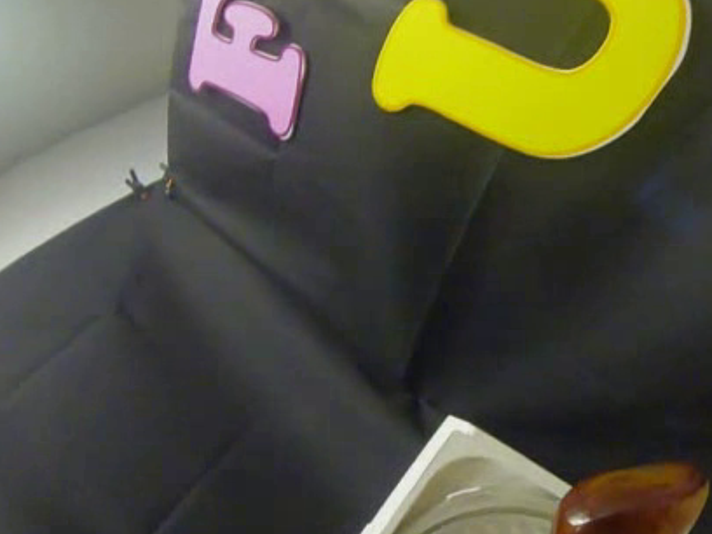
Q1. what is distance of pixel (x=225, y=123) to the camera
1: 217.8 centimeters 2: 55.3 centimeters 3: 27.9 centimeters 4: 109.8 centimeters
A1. 4

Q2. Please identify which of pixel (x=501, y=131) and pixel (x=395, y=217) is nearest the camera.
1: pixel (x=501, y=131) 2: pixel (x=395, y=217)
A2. 1

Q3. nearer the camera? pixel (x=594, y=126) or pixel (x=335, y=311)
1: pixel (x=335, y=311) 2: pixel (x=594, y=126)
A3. 2

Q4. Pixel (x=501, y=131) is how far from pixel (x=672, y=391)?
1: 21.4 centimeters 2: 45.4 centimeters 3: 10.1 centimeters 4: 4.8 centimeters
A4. 2

